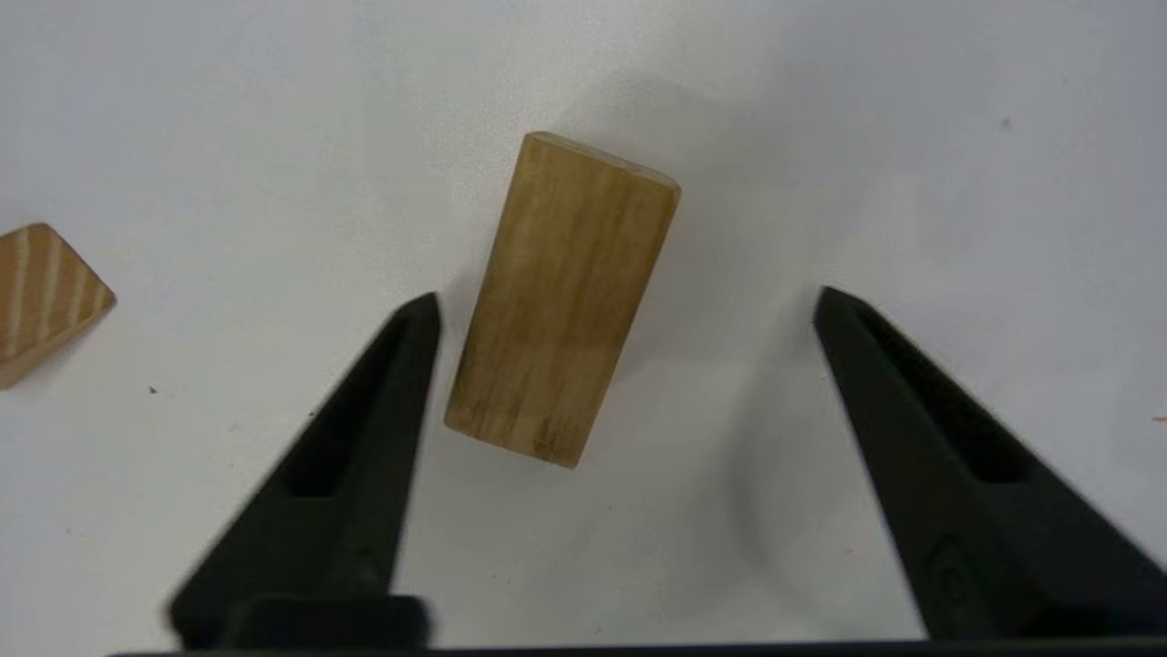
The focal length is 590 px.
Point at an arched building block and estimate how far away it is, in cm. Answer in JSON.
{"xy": [561, 302], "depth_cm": 10.8}
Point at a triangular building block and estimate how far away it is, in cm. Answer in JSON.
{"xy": [42, 302], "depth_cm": 14.0}
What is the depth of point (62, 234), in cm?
14.2
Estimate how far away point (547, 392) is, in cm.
11.4
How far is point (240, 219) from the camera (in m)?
0.138
